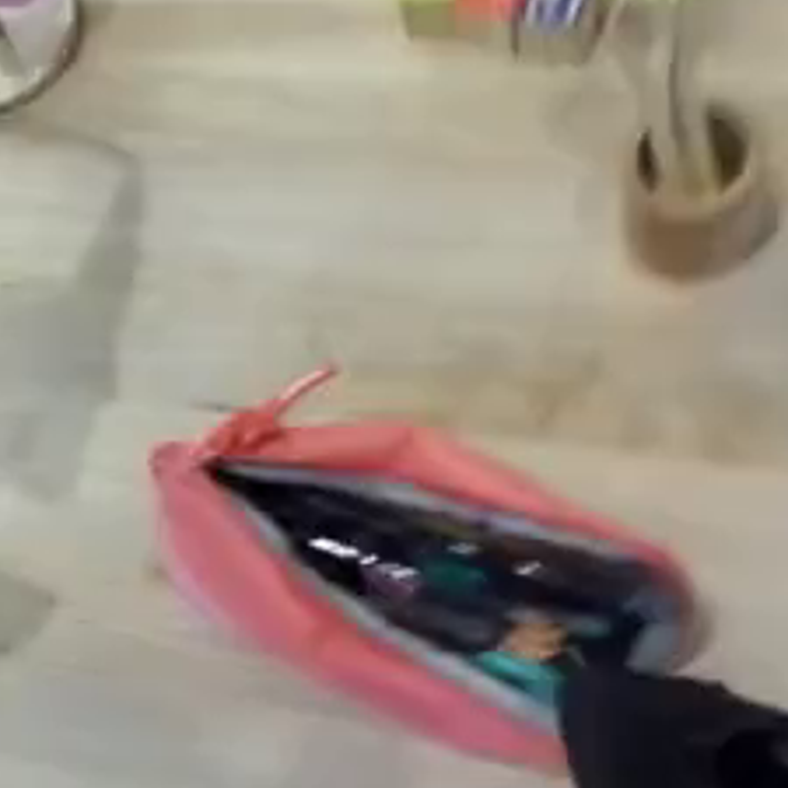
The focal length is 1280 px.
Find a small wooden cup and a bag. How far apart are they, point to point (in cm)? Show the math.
Small wooden cup: pixel (691, 229), depth ≈ 52.4 cm
Bag: pixel (372, 551), depth ≈ 52.1 cm
Gap in the image plane ≈ 18.6 cm
Depth gap = 52.4 - 52.1 = 0.3 cm
Straight-line distance = sqrt(gap in the image plane^2 + depth gap^2) = sqrt(18.6^2 + 0.3^2) = 18.6 cm
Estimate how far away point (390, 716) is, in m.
0.540
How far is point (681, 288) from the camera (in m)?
0.564
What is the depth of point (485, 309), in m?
0.587
